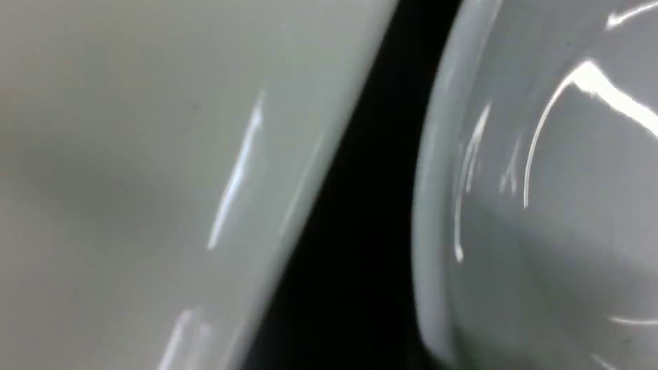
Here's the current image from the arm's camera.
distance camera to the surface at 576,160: 127 millimetres
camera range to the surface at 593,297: 134 millimetres
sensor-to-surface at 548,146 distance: 126 millimetres
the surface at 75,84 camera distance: 104 millimetres
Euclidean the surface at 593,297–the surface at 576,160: 30 millimetres
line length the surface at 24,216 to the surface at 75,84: 25 millimetres
